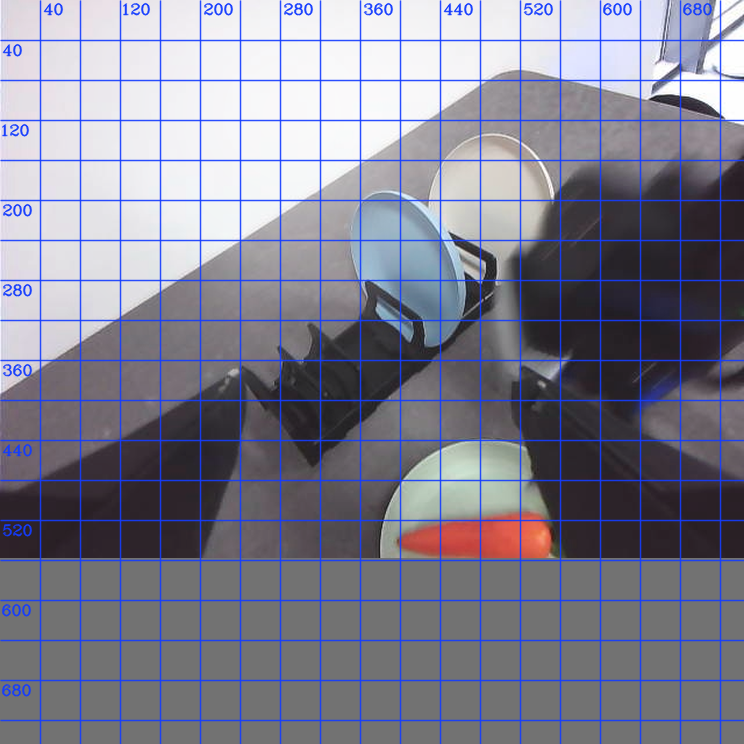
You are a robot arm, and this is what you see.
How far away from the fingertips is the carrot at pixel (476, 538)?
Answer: ~427 mm
